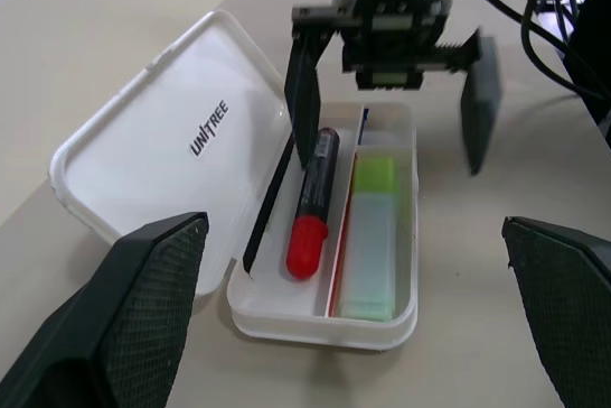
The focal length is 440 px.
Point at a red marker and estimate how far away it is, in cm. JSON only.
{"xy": [309, 232], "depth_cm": 22.2}
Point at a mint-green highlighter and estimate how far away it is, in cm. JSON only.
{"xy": [366, 298], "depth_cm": 19.6}
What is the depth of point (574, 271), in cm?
7.4
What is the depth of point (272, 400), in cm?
16.9
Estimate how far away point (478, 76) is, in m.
0.215
